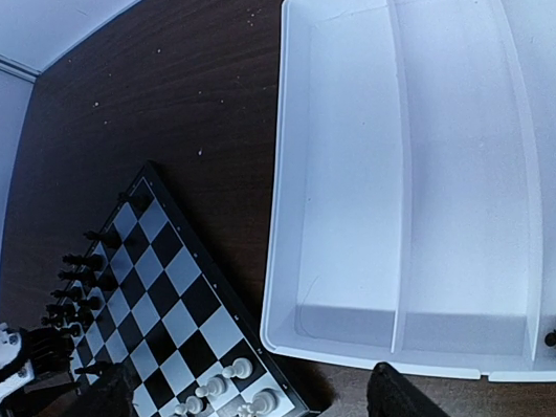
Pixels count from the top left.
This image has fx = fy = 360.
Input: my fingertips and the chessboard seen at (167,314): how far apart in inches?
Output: 8.7 inches
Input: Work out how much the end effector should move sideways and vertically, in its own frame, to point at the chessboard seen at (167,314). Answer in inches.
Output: 2.8 inches to the left, 5.0 inches down
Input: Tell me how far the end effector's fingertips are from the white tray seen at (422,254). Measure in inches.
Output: 6.2 inches
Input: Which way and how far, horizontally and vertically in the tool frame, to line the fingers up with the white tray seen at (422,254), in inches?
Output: 4.3 inches to the right, 1.1 inches down
